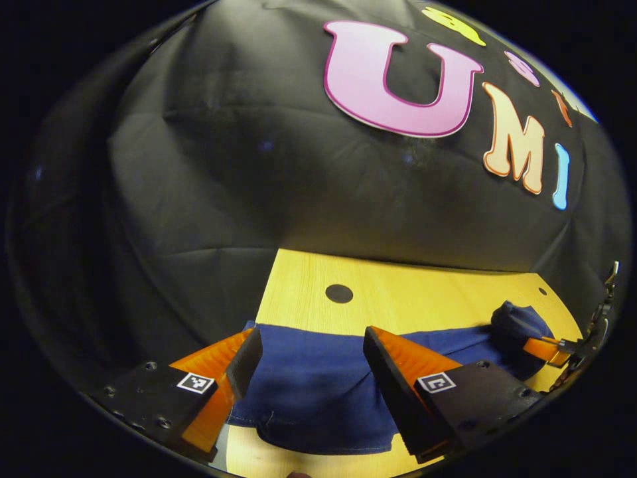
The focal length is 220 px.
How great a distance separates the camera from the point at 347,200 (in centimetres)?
39.6

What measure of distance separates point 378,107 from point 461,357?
1.566ft

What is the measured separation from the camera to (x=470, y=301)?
0.390 meters

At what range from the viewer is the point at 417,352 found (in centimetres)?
10.1

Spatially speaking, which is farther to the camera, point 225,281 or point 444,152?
point 225,281

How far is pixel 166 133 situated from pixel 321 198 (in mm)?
342

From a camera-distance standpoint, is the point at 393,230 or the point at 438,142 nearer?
the point at 438,142

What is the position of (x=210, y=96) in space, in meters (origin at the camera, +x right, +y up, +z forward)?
(-0.182, 0.277, 0.248)

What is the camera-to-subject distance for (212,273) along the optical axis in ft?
1.543

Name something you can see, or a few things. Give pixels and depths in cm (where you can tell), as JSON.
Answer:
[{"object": "raised waist", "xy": [515, 321]}, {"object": "jeans", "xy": [309, 391], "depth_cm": 19.5}, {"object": "table", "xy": [422, 299], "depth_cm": 39.1}]

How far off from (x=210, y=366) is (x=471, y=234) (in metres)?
0.568

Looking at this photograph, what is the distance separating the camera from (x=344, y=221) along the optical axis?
0.429 metres

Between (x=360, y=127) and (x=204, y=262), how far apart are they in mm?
460

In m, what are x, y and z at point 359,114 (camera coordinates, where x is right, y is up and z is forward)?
(0.067, 0.231, 0.287)

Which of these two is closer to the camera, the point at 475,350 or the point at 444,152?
the point at 475,350

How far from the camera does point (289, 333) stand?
283 mm

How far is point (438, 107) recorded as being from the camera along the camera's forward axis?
264mm

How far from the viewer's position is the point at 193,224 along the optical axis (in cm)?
40.0
